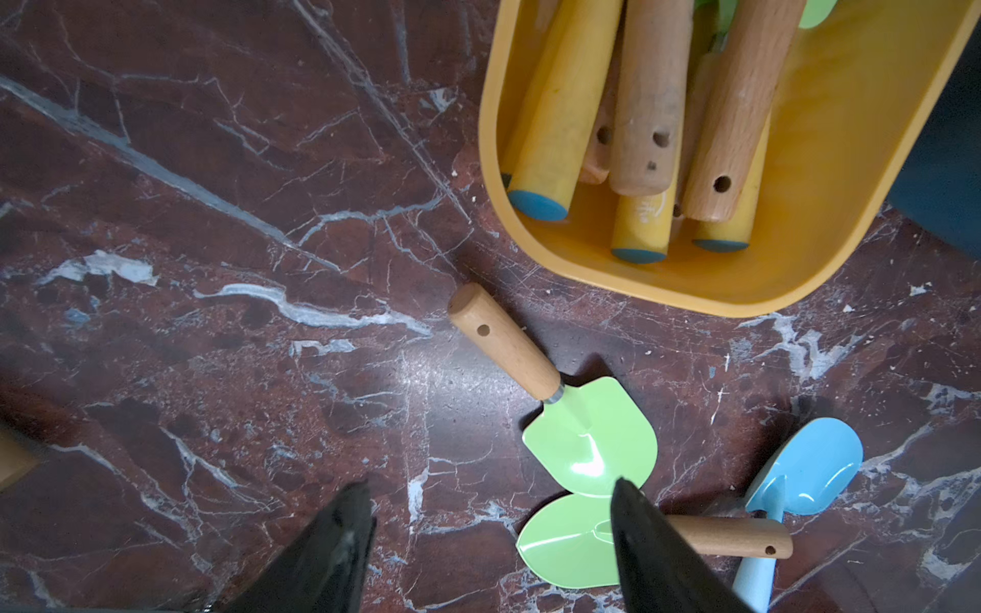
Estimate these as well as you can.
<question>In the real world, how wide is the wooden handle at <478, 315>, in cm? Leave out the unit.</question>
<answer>2.1</answer>
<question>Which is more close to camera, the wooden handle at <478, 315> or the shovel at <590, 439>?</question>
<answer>wooden handle</answer>
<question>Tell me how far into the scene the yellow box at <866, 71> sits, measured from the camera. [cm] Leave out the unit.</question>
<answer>14.8</answer>
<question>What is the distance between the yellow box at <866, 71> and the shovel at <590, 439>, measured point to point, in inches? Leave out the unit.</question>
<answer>8.6</answer>
